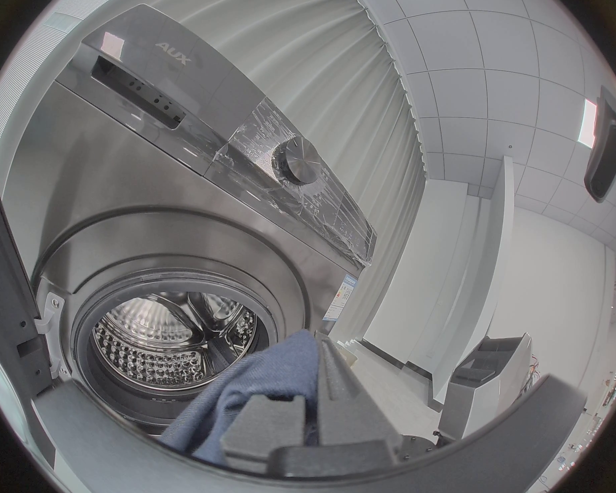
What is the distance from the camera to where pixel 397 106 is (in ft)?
4.316

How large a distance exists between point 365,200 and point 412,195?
51.37 inches

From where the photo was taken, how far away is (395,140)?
1.420 m

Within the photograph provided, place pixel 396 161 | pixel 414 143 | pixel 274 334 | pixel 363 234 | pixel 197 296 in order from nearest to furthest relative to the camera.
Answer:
pixel 274 334
pixel 363 234
pixel 197 296
pixel 396 161
pixel 414 143

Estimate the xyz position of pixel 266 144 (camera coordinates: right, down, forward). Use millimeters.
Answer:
(-45, -111, 167)

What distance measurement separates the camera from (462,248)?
1.940 m

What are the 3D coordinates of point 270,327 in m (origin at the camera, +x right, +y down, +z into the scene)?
(-0.060, 0.128, 0.256)

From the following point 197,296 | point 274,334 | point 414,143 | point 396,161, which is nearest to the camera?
point 274,334

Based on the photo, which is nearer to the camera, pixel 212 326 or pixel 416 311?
pixel 212 326

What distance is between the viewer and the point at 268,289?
0.813 feet

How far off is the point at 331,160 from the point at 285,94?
1.460 feet

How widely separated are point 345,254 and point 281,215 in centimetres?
16.6

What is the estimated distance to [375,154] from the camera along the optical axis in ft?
4.059

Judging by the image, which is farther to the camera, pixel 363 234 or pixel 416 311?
pixel 416 311

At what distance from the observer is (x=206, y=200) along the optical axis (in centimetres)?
15.0

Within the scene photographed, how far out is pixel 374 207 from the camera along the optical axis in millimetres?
1434

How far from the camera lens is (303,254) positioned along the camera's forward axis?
254 millimetres

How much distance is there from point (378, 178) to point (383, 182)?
0.118 metres

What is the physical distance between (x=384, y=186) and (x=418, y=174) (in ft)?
4.033

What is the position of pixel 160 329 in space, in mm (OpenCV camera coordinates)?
(-428, 245, 377)

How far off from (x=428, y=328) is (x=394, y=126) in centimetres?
245.7

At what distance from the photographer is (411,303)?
210.6cm

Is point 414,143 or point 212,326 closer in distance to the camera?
point 212,326
